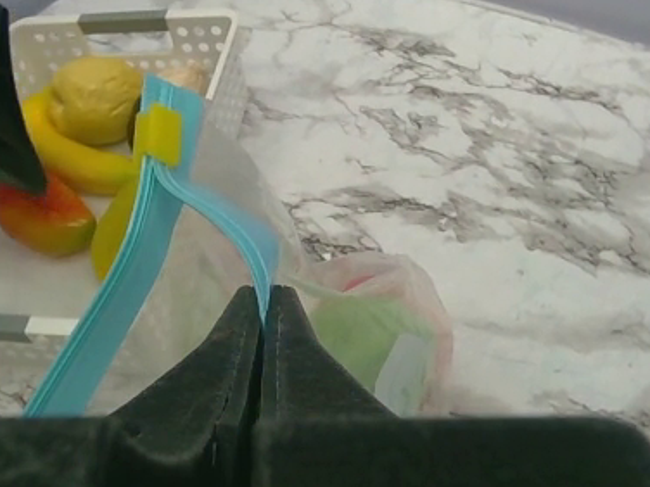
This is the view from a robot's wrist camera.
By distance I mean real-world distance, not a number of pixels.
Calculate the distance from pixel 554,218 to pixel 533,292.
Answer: 63 mm
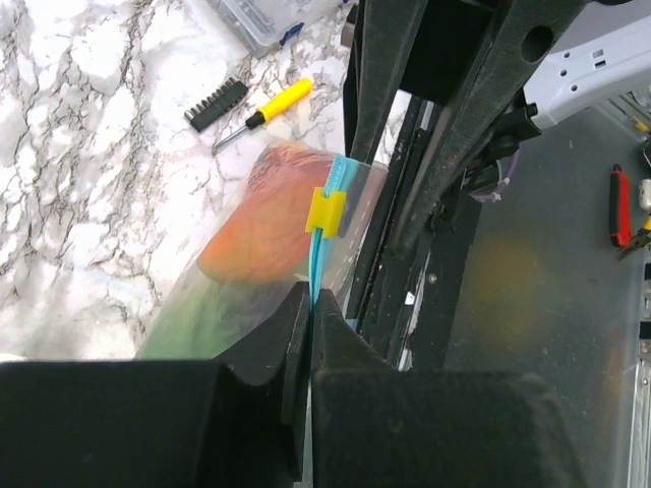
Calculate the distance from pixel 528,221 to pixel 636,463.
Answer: 407 mm
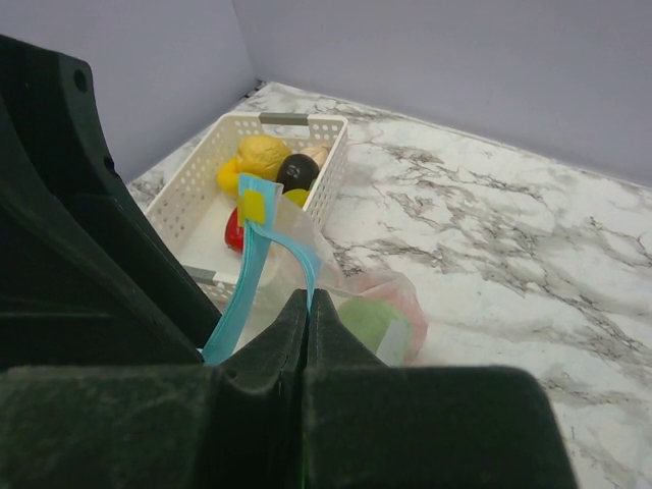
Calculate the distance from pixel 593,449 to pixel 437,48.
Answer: 517 mm
